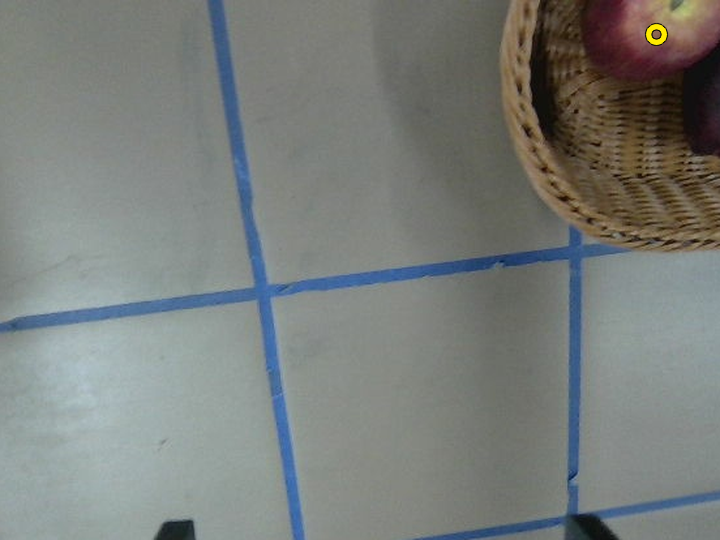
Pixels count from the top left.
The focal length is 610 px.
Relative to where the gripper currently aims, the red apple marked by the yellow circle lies 17 cm right and 20 cm up.
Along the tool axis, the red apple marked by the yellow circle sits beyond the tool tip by 21 cm.
